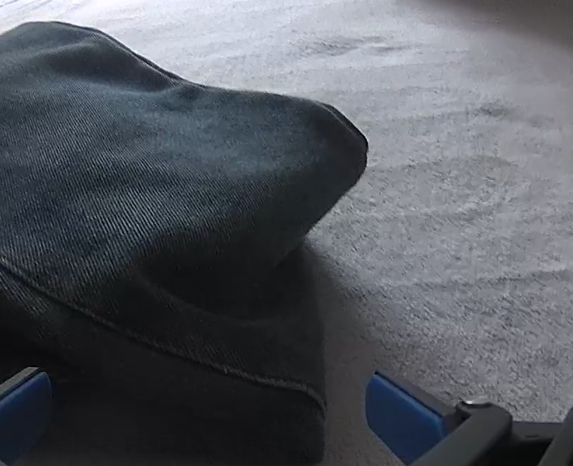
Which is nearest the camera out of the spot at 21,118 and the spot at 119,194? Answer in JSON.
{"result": "spot at 119,194"}
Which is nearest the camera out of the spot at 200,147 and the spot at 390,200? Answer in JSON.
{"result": "spot at 200,147"}
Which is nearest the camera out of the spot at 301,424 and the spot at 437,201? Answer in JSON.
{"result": "spot at 301,424"}
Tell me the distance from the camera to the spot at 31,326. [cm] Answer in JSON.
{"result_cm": 15.1}
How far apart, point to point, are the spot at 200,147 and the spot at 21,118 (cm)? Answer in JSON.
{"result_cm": 8.9}
